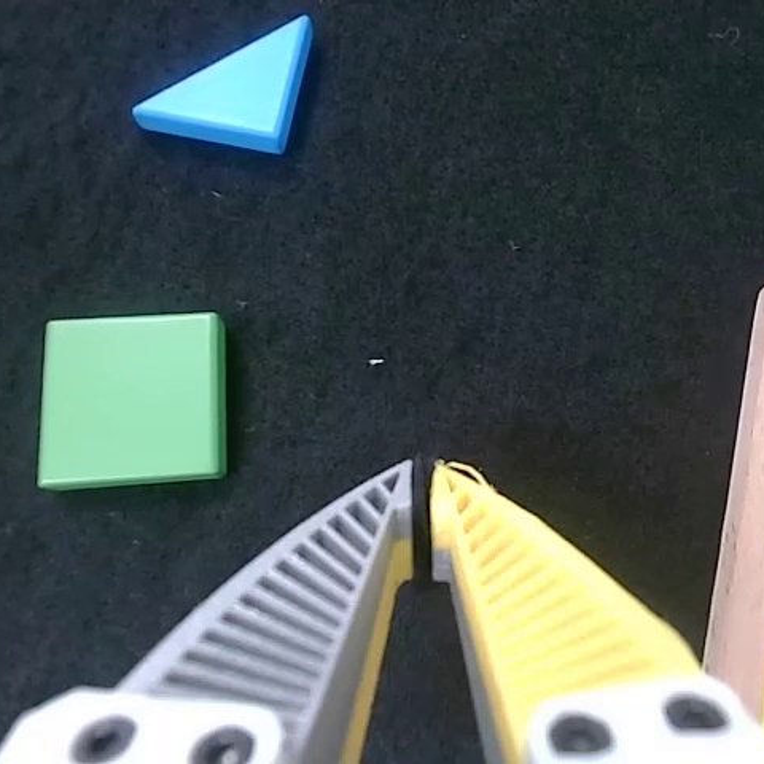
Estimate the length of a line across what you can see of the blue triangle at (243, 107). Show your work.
Real size: about 2.5 cm
Endpoints: (218, 61), (268, 153)
Size in pixels = sqrt((268 - 218)^2 + (153 - 61)^2) = 105 px
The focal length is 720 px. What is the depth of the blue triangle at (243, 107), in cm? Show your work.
Depth = focal length * real size / size in pixels = 720 * 2.5 / 105 = 17.1 cm
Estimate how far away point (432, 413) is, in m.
0.163
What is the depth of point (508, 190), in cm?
17.6
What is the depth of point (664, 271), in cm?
17.4
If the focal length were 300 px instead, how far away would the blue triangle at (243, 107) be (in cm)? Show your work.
Depth = focal length * real size / size in pixels = 300 * 2.5 / 105 = 7.1 cm
